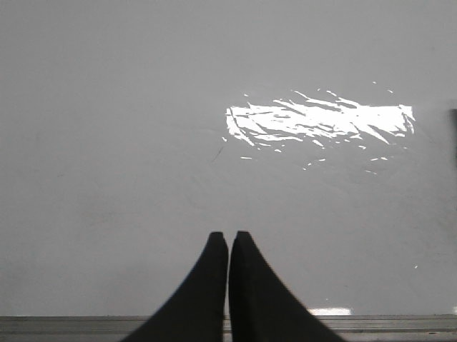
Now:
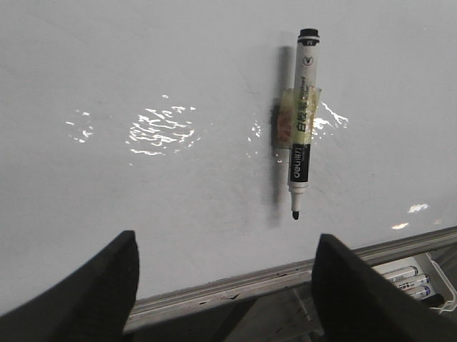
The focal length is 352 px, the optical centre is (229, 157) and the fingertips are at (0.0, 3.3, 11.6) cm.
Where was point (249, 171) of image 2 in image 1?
[450, 206]
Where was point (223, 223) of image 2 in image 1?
[436, 254]
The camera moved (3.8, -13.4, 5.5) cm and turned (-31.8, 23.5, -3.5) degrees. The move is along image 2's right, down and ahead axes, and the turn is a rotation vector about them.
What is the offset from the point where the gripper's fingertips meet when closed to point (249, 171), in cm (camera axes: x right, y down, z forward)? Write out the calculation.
Match in image 1: (450, 206)
Lens distortion: small
Corrected for the turn = (450, 206) rotated by (31.8, -23.5, 3.5) degrees = (291, 15)
Disparity in y = 15 − 171 = -156 px
Pixels from centre = 15 − 157 = -142 px
Depth = (focal length × move down − pixels from centre × move ahead) / disparity = (352 × (-13.4) − (-142) × 5.5) / (-156) = (-4716.8 − (-781)) / (-156) = -3935.8 / (-156) = 25.2 cm
Right of the camera = (x − centre x) × depth / focal length = (249 − 229) × 25.2 / 352 = 1.4 cm
Down from the camera = (y − centre y) × depth / focal length = (171 − 157) × 25.2 / 352 = 1.0 cm
Offset = (right, down, depth) − fingertips = (1.4, 1.0, 25.2) − (0.0, 3.3, 11.6) = (1.4, -2.3, 13.6) cm
Is that point where the fingertips would close? no
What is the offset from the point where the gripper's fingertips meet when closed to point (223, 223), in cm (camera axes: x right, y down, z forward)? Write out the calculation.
Match in image 1: (436, 254)
Lens distortion: small
Corrected for the turn = (436, 254) rotated by (31.8, -23.5, 3.5) degrees = (270, 58)
Disparity in y = 58 − 223 = -165 px
Pixels from centre = 58 − 157 = -99 px
Depth = (focal length × move down − pixels from centre × move ahead) / disparity = (352 × (-13.4) − (-99) × 5.5) / (-165) = (-4716.8 − (-544.5)) / (-165) = -4172.3 / (-165) = 25.3 cm
Right of the camera = (x − centre x) × depth / focal length = (223 − 229) × 25.3 / 352 = -0.4 cm
Down from the camera = (y − centre y) × depth / focal length = (223 − 157) × 25.3 / 352 = 4.7 cm
Offset = (right, down, depth) − fingertips = (-0.4, 4.7, 25.3) − (0.0, 3.3, 11.6) = (-0.4, 1.4, 13.7) cm
Is that point where the fingertips would close? no
